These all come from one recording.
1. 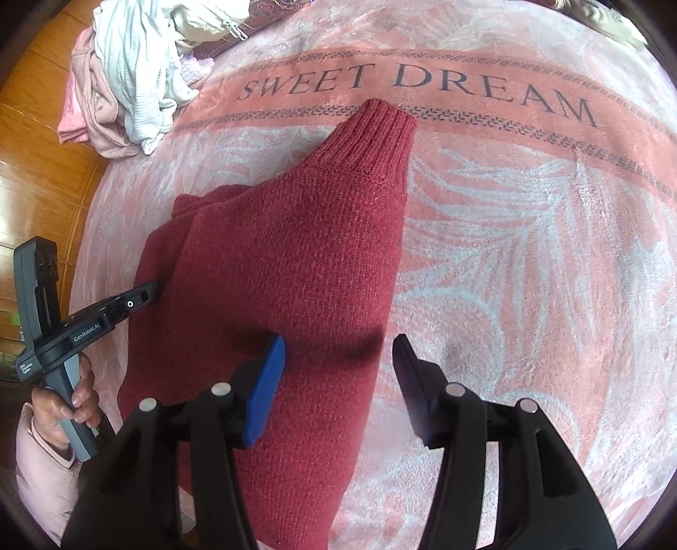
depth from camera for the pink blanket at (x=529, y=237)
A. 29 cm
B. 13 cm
B. 13 cm
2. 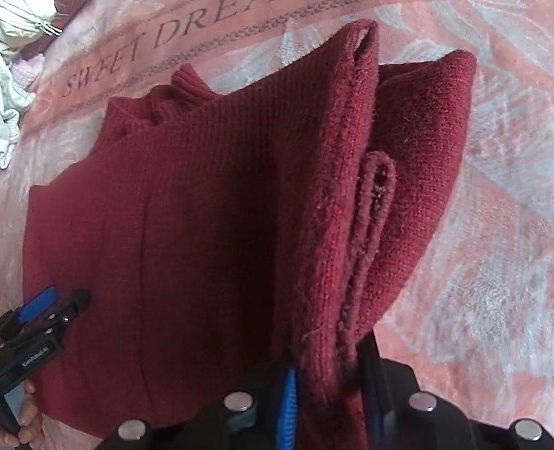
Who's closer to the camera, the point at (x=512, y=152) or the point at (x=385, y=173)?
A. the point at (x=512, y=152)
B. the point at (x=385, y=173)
B. the point at (x=385, y=173)
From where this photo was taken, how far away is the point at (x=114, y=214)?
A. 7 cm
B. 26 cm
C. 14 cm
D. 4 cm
B. 26 cm
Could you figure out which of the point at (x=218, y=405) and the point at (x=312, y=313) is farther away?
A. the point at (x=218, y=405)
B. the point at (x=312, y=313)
B. the point at (x=312, y=313)
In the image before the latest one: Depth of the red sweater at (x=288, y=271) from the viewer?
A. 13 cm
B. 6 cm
A. 13 cm
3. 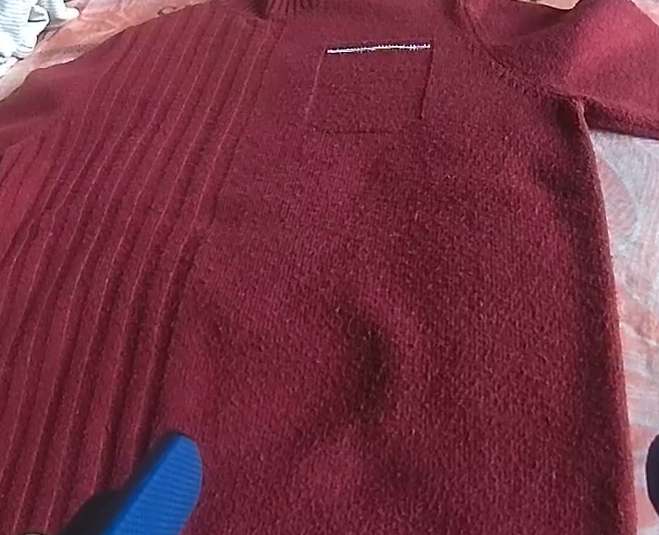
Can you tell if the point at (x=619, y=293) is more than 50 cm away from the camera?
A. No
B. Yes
A. No
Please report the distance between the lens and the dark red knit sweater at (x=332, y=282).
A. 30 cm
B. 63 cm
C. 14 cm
A. 30 cm
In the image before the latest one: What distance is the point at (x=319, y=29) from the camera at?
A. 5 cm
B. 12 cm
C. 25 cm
C. 25 cm
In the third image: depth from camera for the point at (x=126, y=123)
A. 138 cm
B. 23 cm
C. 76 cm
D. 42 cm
D. 42 cm
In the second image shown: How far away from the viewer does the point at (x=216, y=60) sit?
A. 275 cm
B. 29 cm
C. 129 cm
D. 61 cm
B. 29 cm
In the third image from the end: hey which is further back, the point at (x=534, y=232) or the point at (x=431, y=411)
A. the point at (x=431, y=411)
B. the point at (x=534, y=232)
B. the point at (x=534, y=232)
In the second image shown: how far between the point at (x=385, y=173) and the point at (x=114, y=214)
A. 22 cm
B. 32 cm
A. 22 cm
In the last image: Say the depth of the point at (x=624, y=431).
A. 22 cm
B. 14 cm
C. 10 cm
A. 22 cm
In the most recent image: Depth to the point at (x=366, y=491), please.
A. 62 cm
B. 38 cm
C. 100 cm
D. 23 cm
D. 23 cm
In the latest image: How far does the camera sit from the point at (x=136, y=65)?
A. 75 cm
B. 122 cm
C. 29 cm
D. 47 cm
D. 47 cm
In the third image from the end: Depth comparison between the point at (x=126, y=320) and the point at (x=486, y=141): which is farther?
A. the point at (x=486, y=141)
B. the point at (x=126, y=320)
B. the point at (x=126, y=320)
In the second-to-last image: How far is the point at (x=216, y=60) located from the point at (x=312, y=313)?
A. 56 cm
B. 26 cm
B. 26 cm
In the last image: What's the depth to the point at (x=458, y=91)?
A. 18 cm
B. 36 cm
B. 36 cm
